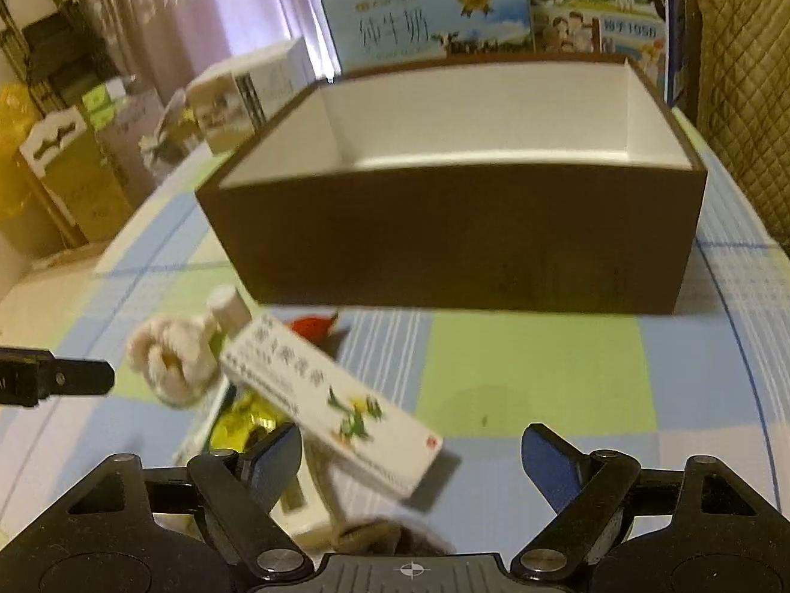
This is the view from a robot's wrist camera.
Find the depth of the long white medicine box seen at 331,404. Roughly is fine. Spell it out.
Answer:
twenty-three centimetres
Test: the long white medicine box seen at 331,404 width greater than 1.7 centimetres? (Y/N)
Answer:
Y
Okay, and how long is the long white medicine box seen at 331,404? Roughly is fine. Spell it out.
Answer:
thirteen centimetres
